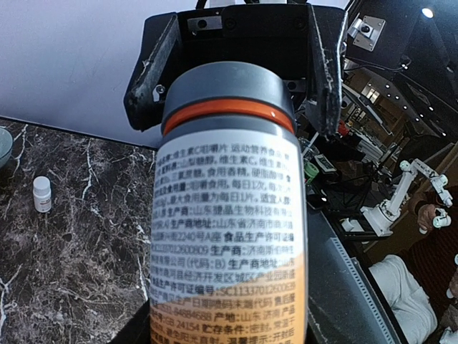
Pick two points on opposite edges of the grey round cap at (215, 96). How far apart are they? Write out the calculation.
Real span ≈ 4.2 cm
Edges: (166, 98), (290, 94)
Span in the image = √((290 - 166)² + (98 - 94)²) = 124 px
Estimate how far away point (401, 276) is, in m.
0.743
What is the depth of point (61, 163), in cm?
43.9
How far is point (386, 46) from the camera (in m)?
0.524
